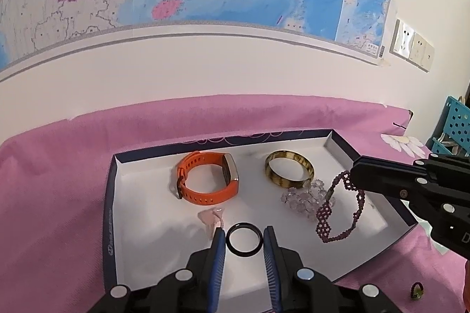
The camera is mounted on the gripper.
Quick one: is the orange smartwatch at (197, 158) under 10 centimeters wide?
Yes.
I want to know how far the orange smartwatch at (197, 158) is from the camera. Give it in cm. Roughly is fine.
24 centimeters.
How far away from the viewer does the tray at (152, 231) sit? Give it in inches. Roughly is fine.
7 inches.
